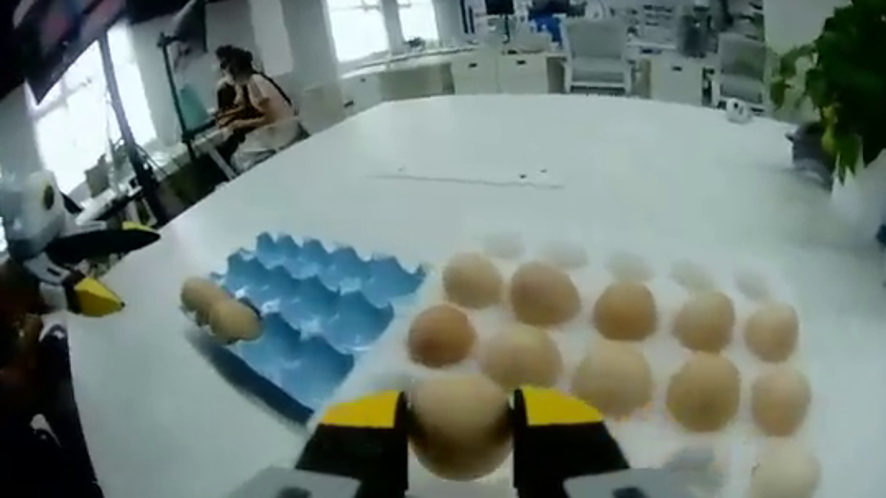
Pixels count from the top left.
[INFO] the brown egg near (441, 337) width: 3.9 centimeters
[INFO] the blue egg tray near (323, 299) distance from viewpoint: 26.1 centimeters
